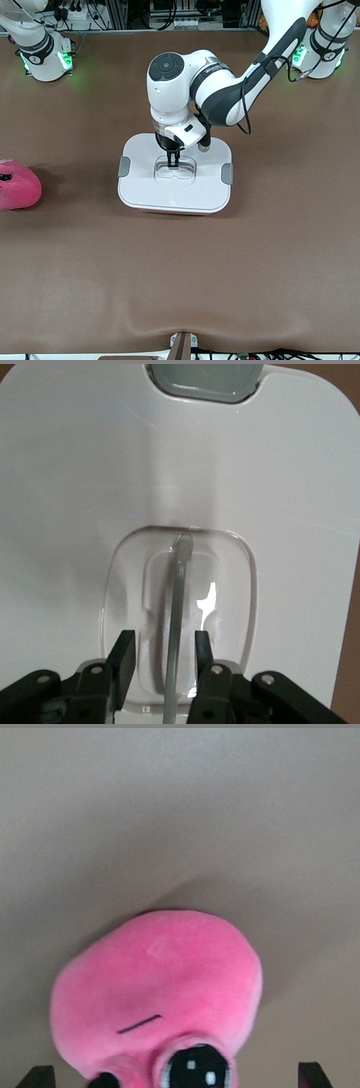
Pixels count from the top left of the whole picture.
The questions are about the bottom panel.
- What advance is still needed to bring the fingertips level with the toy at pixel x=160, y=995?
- Roughly 14.2 centimeters ahead of the tips.
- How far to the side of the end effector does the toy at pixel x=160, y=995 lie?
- I'd say 2.1 centimeters to the left.
